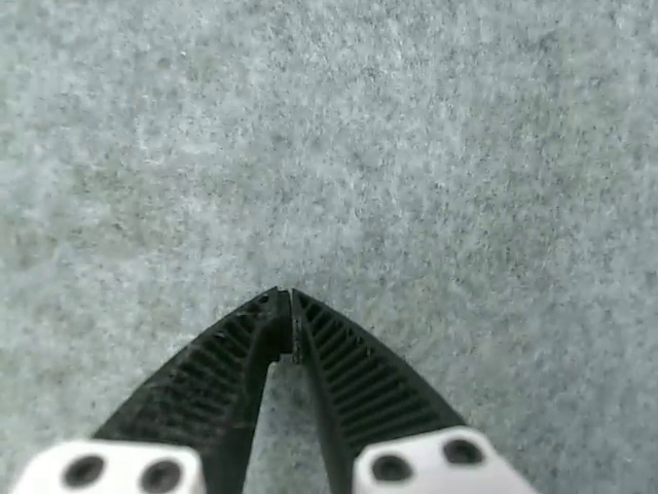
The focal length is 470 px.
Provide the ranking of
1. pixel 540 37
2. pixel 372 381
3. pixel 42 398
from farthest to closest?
1. pixel 540 37
2. pixel 42 398
3. pixel 372 381

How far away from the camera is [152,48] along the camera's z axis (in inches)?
5.54

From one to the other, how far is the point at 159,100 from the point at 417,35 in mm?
82

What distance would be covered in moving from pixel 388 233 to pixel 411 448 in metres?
0.074

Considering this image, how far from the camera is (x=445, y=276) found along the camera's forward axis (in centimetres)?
14.2

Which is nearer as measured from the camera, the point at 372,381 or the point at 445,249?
the point at 372,381

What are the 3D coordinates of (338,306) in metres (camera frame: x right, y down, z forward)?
(0.005, 0.020, 0.139)

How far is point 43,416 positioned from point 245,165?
3.51 inches

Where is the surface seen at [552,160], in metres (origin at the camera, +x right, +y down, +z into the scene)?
(0.071, -0.025, 0.146)

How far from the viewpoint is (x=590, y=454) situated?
0.141 m

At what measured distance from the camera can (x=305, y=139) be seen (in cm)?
14.2

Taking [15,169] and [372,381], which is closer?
[372,381]

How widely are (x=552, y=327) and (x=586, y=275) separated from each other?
1.9cm

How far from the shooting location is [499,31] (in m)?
0.148

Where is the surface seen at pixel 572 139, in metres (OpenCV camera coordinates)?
(0.078, -0.032, 0.147)

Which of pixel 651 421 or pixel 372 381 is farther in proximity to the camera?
pixel 651 421

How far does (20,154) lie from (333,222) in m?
0.091

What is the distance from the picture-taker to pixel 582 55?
149 millimetres

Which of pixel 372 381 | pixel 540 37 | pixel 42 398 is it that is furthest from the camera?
pixel 540 37

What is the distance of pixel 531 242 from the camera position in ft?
0.472

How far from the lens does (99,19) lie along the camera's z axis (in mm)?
140

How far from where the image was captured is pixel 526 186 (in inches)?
5.71

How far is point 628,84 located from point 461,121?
0.186ft
